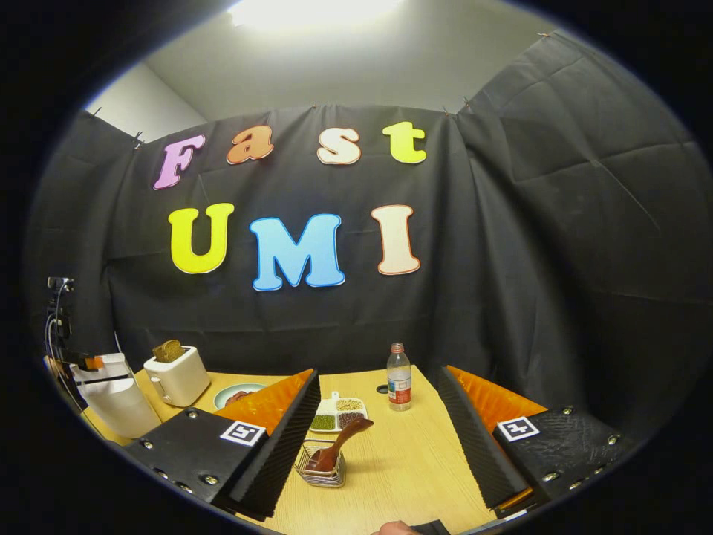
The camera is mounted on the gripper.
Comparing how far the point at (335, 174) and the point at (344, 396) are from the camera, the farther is the point at (335, 174).
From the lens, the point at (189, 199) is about 846 millimeters away.
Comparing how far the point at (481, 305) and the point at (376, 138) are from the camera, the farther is the point at (376, 138).
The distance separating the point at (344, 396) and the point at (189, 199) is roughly 1086 millimeters.
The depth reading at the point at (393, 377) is 534 millimeters.
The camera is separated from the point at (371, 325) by 926 millimeters.
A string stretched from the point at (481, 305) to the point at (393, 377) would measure 521 millimeters.
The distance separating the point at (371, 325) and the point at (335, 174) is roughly 724 millimeters.
